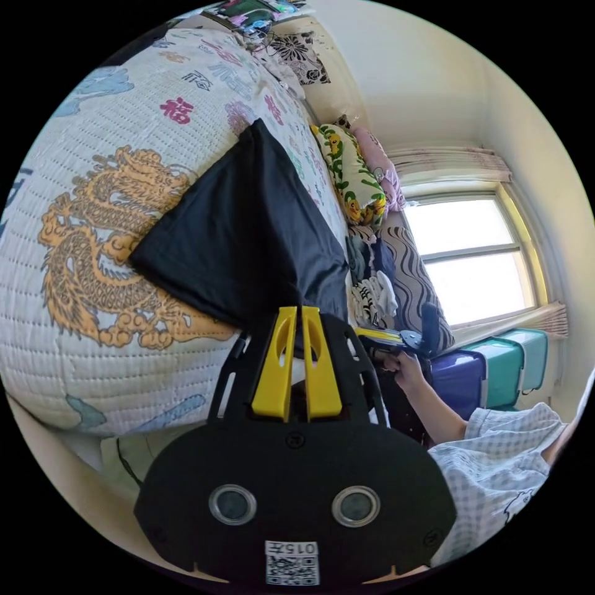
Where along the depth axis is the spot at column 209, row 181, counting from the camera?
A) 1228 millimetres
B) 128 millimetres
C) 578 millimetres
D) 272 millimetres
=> B
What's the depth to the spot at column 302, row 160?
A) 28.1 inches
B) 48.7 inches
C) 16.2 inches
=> C
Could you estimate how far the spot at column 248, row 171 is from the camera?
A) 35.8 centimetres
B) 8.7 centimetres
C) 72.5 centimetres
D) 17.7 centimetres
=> D
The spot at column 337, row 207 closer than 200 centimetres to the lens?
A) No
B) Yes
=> B
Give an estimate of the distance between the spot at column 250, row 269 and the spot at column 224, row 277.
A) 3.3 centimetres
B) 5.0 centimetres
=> A
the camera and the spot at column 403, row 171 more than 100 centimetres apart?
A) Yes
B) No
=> A
